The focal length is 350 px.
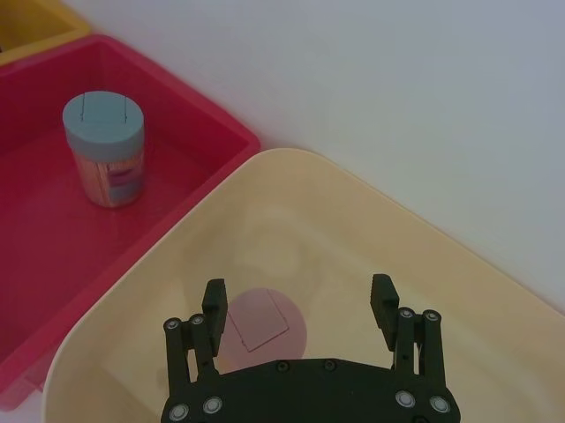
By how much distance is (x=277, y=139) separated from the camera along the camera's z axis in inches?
11.47

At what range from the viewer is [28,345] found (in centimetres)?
15.5

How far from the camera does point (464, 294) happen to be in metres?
0.289

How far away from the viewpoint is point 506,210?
0.234m

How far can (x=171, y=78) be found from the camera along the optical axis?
286 millimetres

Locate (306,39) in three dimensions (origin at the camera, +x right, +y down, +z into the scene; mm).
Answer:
(15, -113, 227)

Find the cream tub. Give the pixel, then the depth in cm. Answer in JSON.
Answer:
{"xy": [397, 229], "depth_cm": 28.0}

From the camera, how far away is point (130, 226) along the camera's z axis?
0.274 meters

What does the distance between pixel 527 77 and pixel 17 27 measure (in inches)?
15.99

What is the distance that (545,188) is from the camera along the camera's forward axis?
0.689ft

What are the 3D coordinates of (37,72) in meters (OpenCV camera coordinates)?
(-0.184, -0.104, 0.256)

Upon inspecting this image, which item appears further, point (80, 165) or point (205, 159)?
point (205, 159)

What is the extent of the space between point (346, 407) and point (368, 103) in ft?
0.637

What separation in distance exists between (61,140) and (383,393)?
0.315 meters

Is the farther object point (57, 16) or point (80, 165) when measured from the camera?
point (57, 16)

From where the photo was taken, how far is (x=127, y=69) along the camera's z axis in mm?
289

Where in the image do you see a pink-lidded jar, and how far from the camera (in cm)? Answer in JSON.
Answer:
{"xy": [260, 330], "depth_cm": 26.3}

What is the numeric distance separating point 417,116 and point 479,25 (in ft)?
0.201
